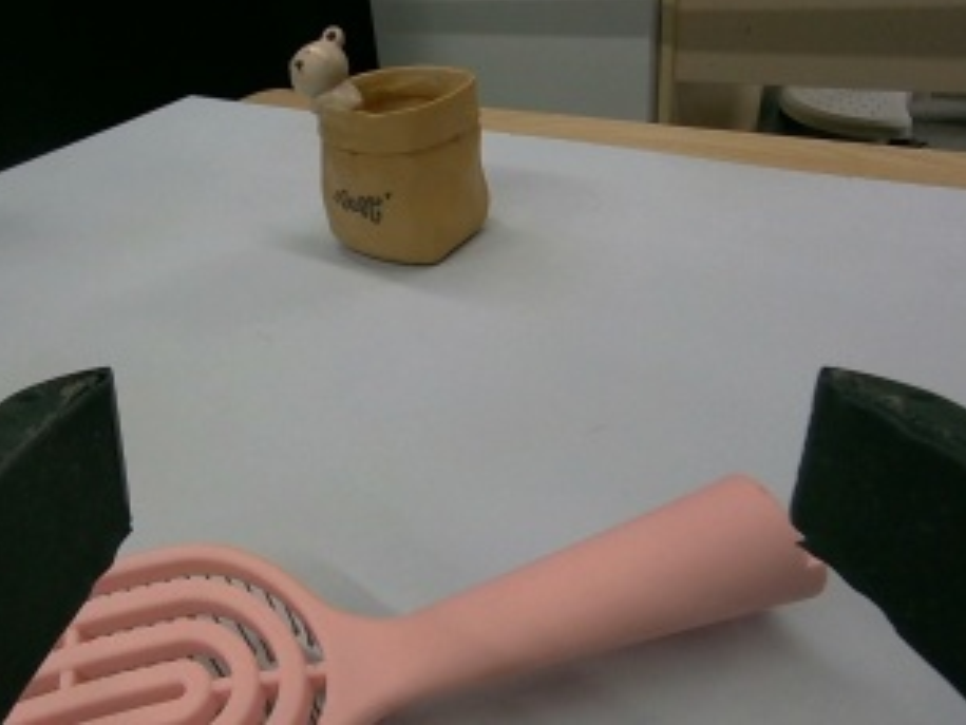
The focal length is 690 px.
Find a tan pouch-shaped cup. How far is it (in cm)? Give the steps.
Location: (403, 163)
Endpoints: (321, 154), (481, 131)
Size in pixels = √((481 − 321)² + (154 − 131)²) = 162 px
Real size ≈ 7.5 cm
Distance = focal length × real size ÷ size in pixels = 690 × 7.5 ÷ 162 = 31.9 cm
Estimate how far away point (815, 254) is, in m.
0.28
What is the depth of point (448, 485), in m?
0.21
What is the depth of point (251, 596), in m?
0.16
